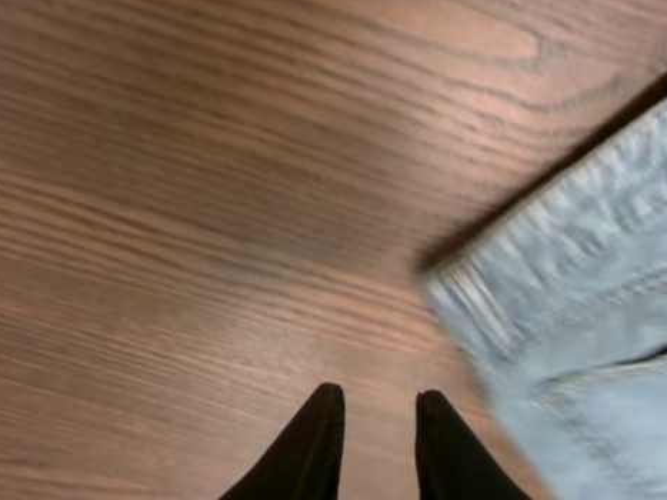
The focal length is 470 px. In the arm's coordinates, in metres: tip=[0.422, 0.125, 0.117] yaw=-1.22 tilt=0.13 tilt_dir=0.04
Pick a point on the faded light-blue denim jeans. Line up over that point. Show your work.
Faded light-blue denim jeans: at (636, 305)
Going straight down, the gripper lands at: (370, 229)
Offset right in the picture: about 0.132 m
Offset up in the picture: about -0.039 m
Picture right, in the arm's axes = (cos(yaw), sin(yaw)) = (cos(-1.22), sin(-1.22)) = (0.344, -0.939)
Picture up, in the arm's axes = (-sin(yaw), cos(yaw)) = (0.939, 0.344)
Move = offset right * picture right + offset up * picture up = 0.132 * (0.344, -0.939) + (-0.039) * (0.939, 0.344) = (0.009, -0.137) m
Goal = tip + move = (0.422, 0.125) + (0.009, -0.137) = (0.431, -0.012) m
Distance to move = sqrt(0.009^2 + (-0.137)^2) = 0.137 m
Already lined up (within 0.02 m)? 0.137 >= 0.02, so no
